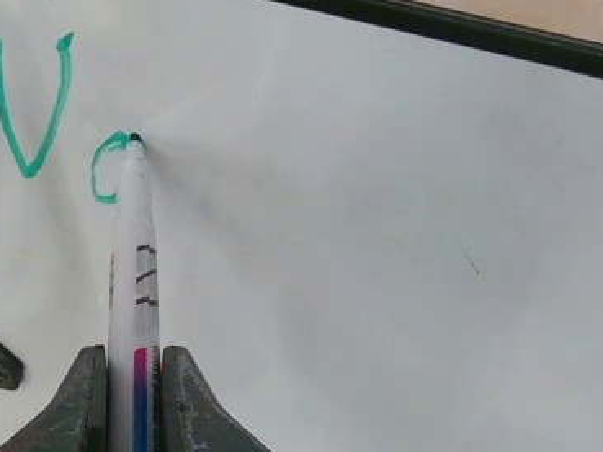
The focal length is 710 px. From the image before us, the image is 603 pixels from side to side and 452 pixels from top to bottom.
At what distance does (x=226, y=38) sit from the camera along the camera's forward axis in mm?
170

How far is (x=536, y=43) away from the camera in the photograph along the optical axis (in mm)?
161

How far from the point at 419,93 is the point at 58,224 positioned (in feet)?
0.35

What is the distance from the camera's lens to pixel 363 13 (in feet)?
0.53

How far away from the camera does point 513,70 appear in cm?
17.4

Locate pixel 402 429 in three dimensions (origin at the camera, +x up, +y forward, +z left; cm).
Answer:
(-6.9, 24.4, -3.3)

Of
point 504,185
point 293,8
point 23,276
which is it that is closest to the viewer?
point 293,8

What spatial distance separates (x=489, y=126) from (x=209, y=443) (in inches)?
4.74

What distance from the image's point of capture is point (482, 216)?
0.20 m

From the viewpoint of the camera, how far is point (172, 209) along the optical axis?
20.0 centimetres

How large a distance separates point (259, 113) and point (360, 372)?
0.312ft

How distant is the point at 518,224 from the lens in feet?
0.64

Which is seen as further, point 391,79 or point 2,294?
point 2,294

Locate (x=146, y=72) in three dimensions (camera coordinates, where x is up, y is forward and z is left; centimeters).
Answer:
(3.8, 17.4, 3.9)

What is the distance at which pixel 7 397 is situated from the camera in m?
0.25

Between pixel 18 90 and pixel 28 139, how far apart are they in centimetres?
1.4

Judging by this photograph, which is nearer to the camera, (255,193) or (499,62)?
(499,62)

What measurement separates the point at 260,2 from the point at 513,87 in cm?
6.2

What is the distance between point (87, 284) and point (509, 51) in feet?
0.44

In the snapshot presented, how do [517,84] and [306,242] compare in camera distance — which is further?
[306,242]

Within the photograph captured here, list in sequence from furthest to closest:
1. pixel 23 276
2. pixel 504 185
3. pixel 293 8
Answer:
1. pixel 23 276
2. pixel 504 185
3. pixel 293 8

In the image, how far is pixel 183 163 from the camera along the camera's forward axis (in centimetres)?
19.0

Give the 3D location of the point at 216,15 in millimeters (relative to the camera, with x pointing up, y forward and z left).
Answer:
(49, 166, 20)
